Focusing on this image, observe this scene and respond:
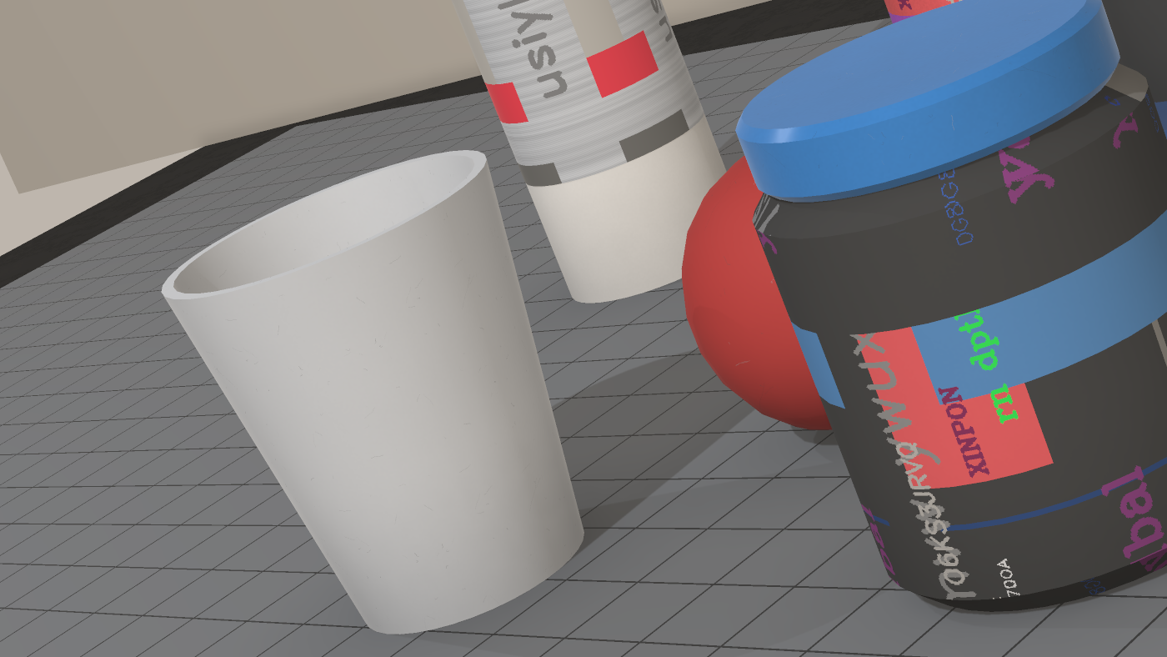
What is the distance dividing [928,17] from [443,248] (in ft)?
0.410

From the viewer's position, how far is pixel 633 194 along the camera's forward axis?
834 mm

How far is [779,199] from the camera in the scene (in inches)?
20.54

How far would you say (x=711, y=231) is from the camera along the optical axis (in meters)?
0.634

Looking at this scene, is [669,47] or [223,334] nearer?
[223,334]

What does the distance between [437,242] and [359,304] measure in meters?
0.022

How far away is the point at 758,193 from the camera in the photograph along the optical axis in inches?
24.69

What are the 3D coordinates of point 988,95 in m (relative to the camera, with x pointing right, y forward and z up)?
(0.072, 0.491, 0.042)

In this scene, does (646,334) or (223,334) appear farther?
(646,334)

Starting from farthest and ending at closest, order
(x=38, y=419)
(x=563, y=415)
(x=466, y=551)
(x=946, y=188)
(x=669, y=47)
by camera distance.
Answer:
(x=38, y=419) > (x=669, y=47) > (x=563, y=415) > (x=466, y=551) > (x=946, y=188)

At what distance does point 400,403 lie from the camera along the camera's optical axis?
2.012ft

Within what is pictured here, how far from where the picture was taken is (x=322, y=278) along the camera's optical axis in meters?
0.600

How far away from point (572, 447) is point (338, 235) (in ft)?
0.306

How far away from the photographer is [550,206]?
847 millimetres

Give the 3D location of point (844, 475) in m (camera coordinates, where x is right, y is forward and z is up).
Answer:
(0.060, 0.629, -0.034)

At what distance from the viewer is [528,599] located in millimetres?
632
